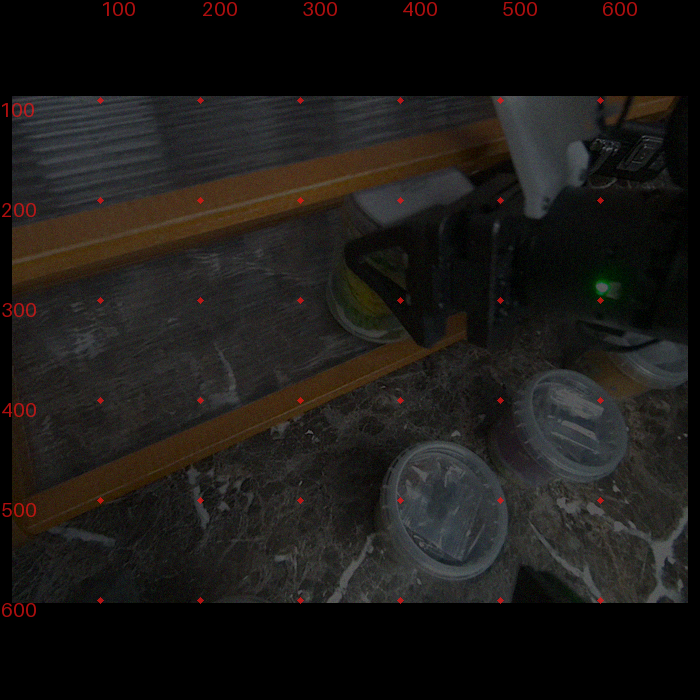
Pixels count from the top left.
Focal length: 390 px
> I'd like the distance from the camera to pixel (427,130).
23 cm
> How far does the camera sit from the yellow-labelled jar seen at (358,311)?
31 cm
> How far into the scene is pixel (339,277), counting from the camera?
31 cm
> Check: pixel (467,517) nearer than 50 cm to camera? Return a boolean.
true
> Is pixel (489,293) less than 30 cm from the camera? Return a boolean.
true
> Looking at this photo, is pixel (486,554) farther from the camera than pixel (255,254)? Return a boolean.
false
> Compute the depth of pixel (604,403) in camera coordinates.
27 cm
